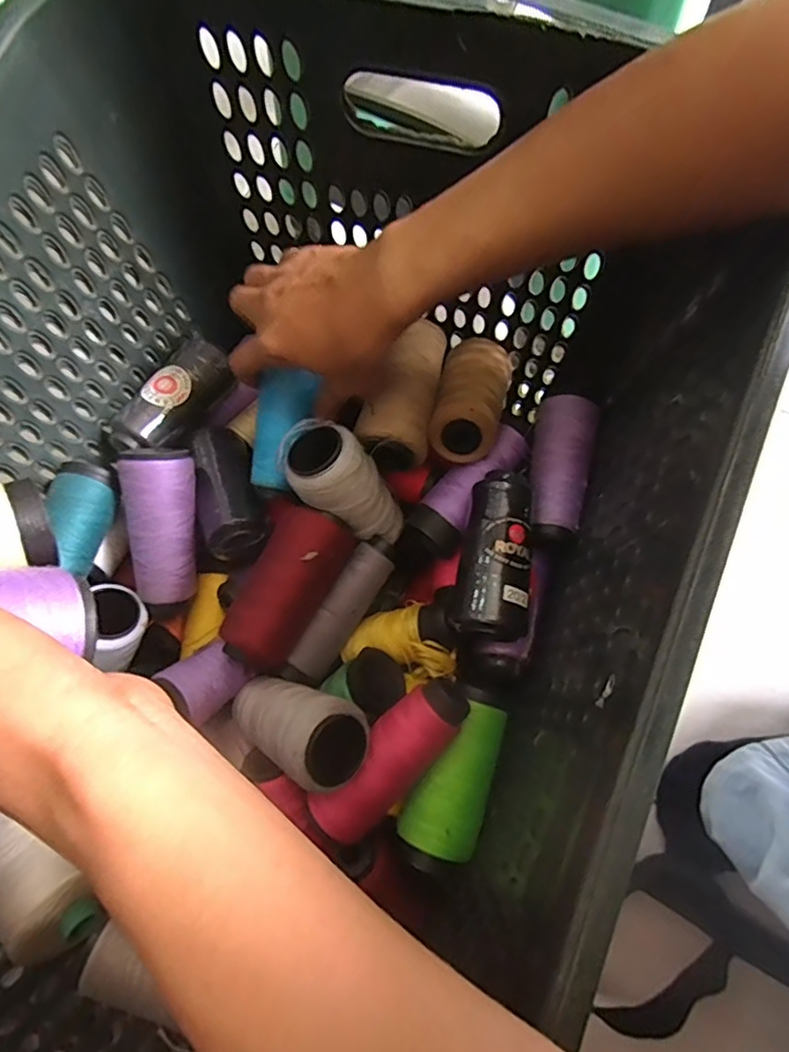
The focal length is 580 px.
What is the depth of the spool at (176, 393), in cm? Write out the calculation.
Opposite edges: (212, 343), (114, 454)
Real size ~ 11.6 cm
Size in pixels = sqrt((212 - 114)**2 + (454 - 343)**2) = 148 px
Depth = focal length * real size / size in pixels = 580 * 11.6 / 148 = 45.5 cm
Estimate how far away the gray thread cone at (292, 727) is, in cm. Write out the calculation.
Opposite edges: (248, 683), (356, 772)
Real size ~ 9.0 cm
Size in pixels = sqrt((356 - 248)**2 + (772 - 683)**2) = 140 px
Depth = focal length * real size / size in pixels = 580 * 9.0 / 140 = 37.3 cm
